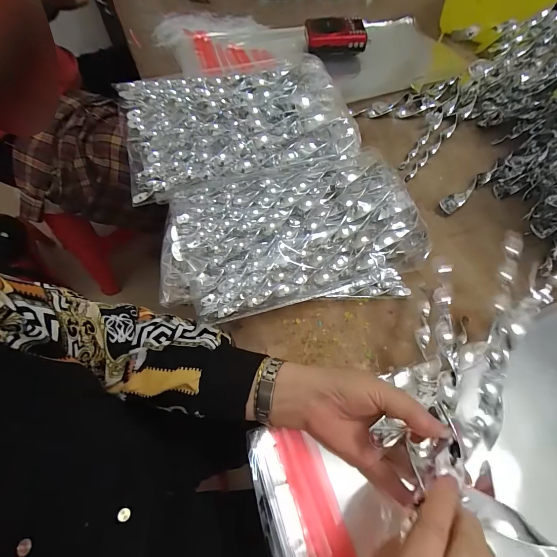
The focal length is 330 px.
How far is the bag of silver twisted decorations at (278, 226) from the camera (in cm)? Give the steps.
Opposite edges: (160, 266), (416, 206)
True size ≈ 33.9 cm
Size in pixels = sqrt((416 - 160)^2 + (266 - 206)^2) = 263 px
Distance from the camera = focal length * true size / size in pixels = 330 * 33.9 / 263 = 42.5 cm
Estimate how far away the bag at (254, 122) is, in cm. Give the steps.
Opposite edges: (128, 158), (355, 123)
True size ≈ 31.6 cm
Size in pixels = sqrt((355 - 128)^2 + (158 - 123)^2) = 230 px
Distance from the camera = focal length * true size / size in pixels = 330 * 31.6 / 230 = 45.3 cm
